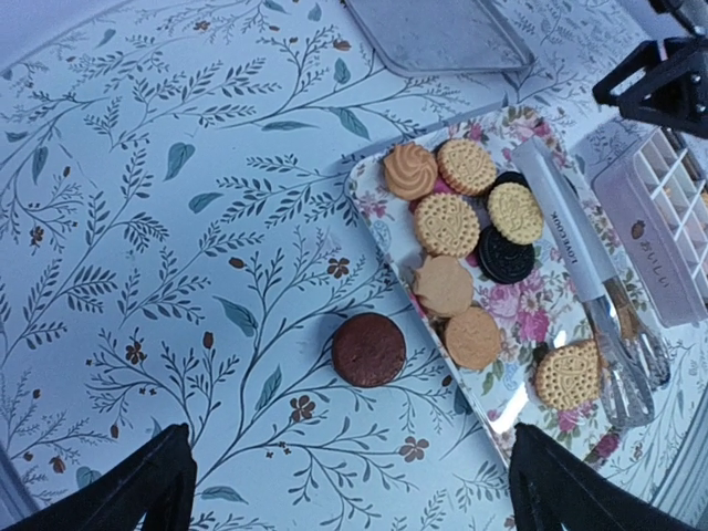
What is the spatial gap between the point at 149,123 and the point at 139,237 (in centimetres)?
9.0

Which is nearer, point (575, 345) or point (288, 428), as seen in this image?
point (288, 428)

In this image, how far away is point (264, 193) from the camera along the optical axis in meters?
0.243

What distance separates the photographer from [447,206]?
25.1cm

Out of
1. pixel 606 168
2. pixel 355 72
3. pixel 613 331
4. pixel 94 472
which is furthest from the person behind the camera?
pixel 606 168

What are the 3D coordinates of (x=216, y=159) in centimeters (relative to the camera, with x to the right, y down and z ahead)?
(-9.2, -6.9, 24.2)

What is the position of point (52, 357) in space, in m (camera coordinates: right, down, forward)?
(-0.189, 0.062, 0.182)

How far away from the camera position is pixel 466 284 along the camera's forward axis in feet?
0.768

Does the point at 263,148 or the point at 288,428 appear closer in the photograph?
the point at 288,428

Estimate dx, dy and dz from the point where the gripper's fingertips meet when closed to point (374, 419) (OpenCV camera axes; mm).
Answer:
(14, 46, 123)

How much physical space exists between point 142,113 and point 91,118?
0.044 meters

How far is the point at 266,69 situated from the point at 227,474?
0.291m

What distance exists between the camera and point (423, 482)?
0.691 ft

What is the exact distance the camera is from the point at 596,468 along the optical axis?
22.1cm

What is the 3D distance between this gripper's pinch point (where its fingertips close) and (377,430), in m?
0.133

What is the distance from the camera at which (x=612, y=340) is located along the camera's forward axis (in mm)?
225

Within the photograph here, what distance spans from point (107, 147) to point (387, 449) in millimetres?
281

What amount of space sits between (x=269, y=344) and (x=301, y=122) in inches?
6.26

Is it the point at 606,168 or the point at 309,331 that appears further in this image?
the point at 606,168

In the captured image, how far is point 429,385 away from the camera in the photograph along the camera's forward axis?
0.230 meters

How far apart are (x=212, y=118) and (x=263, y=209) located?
0.083 metres

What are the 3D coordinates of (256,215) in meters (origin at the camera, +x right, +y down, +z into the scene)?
(-0.061, -0.029, 0.237)

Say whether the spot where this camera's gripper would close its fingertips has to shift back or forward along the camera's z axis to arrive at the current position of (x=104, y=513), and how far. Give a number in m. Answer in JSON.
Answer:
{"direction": "back", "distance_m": 0.043}

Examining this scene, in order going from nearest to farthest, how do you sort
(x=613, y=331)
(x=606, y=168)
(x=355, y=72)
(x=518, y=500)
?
(x=518, y=500) → (x=613, y=331) → (x=355, y=72) → (x=606, y=168)

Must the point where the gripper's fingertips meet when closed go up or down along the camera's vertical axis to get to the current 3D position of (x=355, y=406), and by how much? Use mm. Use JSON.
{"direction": "down", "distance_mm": 37}

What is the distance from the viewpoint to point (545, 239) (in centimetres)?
27.8

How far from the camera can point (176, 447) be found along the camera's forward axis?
0.083 m
